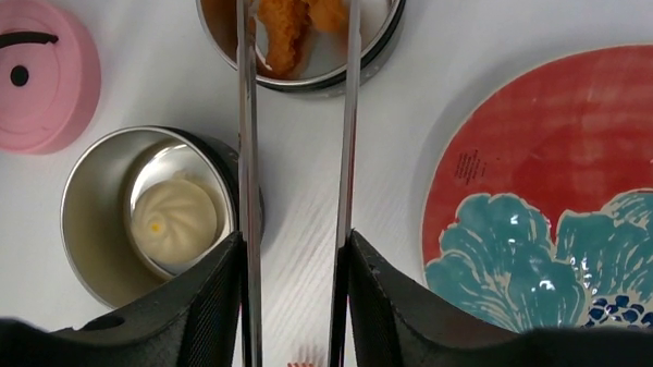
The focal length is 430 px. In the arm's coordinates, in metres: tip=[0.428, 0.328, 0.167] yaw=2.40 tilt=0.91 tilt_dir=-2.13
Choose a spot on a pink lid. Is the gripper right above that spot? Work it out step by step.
Pink lid: at (27, 64)
Where the gripper would land: (345, 214)
Gap right in the picture: about -0.248 m
Gap up in the picture: about 0.113 m
Picture right, in the arm's axes = (cos(yaw), sin(yaw)) = (cos(2.40), sin(2.40)) = (-0.737, 0.675)
Picture up, in the arm's axes = (-sin(yaw), cos(yaw)) = (-0.675, -0.737)
Move = gap right * picture right + gap up * picture up = -0.248 * (-0.737, 0.675) + 0.113 * (-0.675, -0.737) = (0.107, -0.251) m
Target = tip + move = (0.428, 0.328) + (0.107, -0.251) = (0.535, 0.077) m
Length of the move = sqrt(0.107^2 + (-0.251)^2) = 0.273 m
Lined up (within 0.02 m)? 0.273 >= 0.02, so no
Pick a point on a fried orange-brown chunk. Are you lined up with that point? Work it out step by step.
Fried orange-brown chunk: at (281, 10)
Where the gripper would land: (345, 214)
Gap right in the picture: about -0.037 m
Gap up in the picture: about 0.129 m
Picture right, in the arm's axes = (cos(yaw), sin(yaw)) = (cos(2.40), sin(2.40)) = (-0.737, 0.675)
Picture up, in the arm's axes = (-sin(yaw), cos(yaw)) = (-0.675, -0.737)
Move = gap right * picture right + gap up * picture up = -0.037 * (-0.737, 0.675) + 0.129 * (-0.675, -0.737) = (-0.060, -0.120) m
Target = tip + move = (0.428, 0.328) + (-0.060, -0.120) = (0.368, 0.208) m
Length of the move = sqrt((-0.060)^2 + (-0.120)^2) = 0.134 m
Lined up (within 0.02 m)? 0.134 >= 0.02, so no
